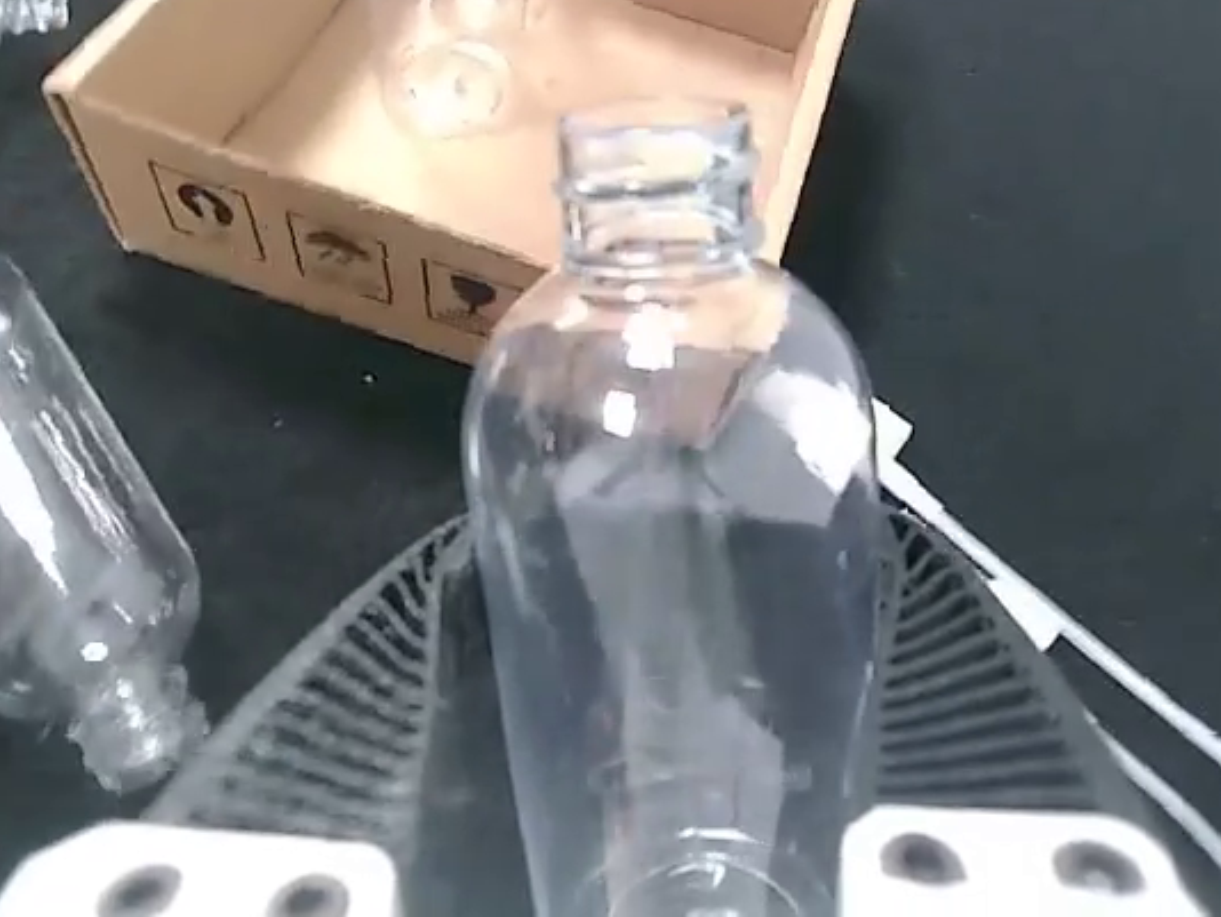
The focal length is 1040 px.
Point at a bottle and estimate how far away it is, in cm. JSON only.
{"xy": [666, 755], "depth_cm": 10.4}
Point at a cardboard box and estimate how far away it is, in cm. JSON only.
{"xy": [245, 161], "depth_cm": 21.0}
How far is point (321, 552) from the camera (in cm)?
21.9
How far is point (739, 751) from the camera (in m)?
0.105
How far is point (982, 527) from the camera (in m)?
0.243
